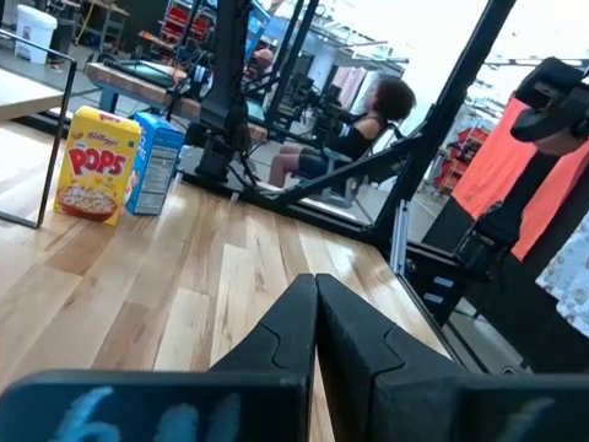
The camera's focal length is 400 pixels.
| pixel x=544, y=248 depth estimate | 279.5 centimetres |
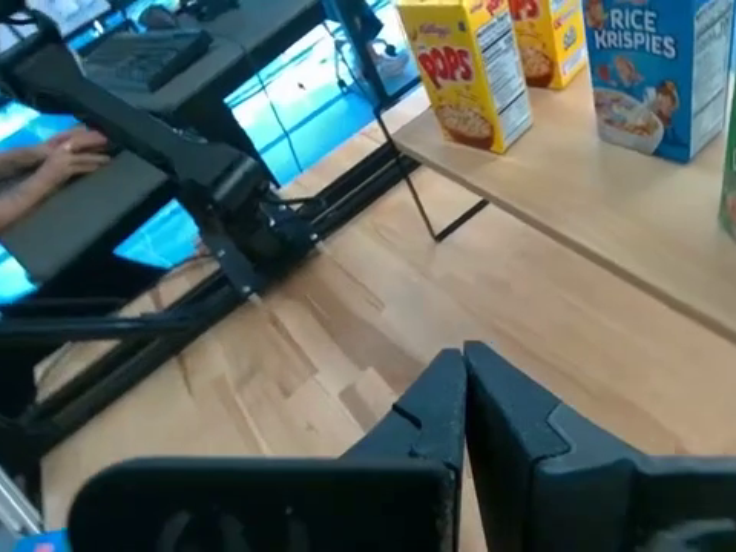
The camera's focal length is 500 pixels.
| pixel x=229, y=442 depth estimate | 52.0 centimetres |
